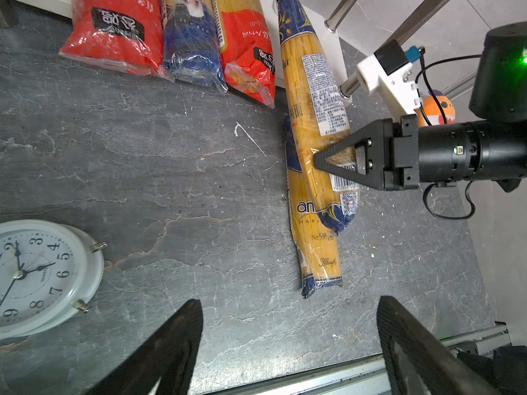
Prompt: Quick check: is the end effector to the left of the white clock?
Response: no

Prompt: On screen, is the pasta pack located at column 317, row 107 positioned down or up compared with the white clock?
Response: up

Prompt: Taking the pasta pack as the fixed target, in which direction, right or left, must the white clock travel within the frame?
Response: right

